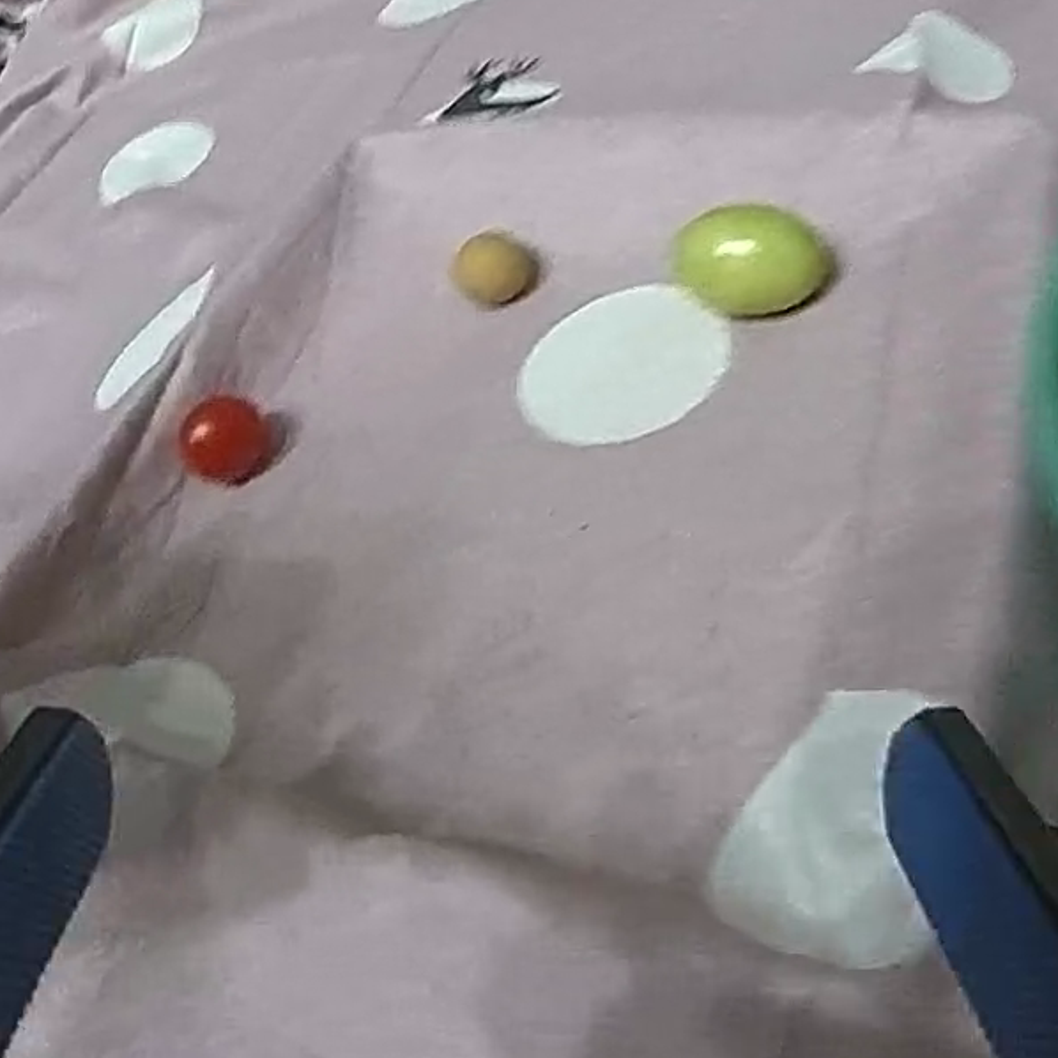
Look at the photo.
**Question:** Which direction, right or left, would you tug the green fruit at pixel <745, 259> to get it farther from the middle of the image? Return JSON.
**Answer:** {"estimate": "right"}

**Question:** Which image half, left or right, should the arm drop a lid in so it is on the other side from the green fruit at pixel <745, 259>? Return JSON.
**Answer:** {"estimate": "left"}

